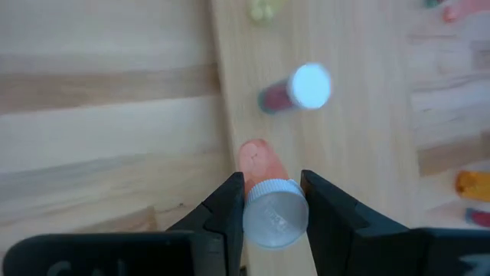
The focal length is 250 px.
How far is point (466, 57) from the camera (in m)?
0.350
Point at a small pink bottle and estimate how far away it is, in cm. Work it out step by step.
Pixel: (300, 92)
Endpoints: (287, 78), (306, 109)
Size in the image = √((306 - 287)² + (109 - 78)²) = 36 px
Actual size ≈ 2.1 cm
Distance from the camera = focal length × actual size / size in the image = 250 × 2.1 / 36 = 14.6 cm
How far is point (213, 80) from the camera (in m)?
0.233
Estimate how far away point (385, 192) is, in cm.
23.9
